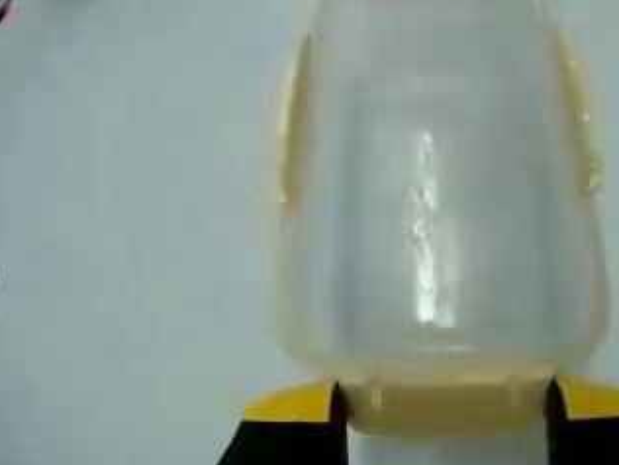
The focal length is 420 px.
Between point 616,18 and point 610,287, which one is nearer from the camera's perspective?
point 610,287

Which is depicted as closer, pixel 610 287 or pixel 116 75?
pixel 610 287

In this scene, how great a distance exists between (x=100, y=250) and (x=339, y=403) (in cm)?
23.5

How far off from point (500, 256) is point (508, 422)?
8.7 cm

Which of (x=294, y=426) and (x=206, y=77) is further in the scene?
(x=206, y=77)

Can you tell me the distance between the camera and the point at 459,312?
0.170 metres

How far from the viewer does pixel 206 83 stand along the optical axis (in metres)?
0.291

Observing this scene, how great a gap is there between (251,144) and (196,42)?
128 mm

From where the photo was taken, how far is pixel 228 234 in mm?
243

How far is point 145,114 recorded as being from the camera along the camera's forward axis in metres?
0.304

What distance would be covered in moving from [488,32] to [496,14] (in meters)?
0.013

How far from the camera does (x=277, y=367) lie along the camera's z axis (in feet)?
0.690

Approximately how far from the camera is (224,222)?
247 mm

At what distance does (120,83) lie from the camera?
0.333 metres

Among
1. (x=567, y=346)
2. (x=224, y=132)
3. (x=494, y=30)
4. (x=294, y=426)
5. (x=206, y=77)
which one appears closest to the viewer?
(x=294, y=426)

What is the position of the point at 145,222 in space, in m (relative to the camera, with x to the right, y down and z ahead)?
(-0.113, -0.004, 0.269)

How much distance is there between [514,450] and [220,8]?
1.230 ft

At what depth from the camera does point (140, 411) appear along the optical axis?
9.13 inches

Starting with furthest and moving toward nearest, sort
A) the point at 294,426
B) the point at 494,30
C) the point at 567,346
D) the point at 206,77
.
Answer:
the point at 206,77
the point at 494,30
the point at 567,346
the point at 294,426

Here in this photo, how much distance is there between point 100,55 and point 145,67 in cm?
9.2

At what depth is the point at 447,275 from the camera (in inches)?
6.95

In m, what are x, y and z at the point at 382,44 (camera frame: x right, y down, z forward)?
(0.037, -0.106, 0.216)

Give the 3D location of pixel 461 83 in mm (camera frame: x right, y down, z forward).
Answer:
(78, -79, 200)
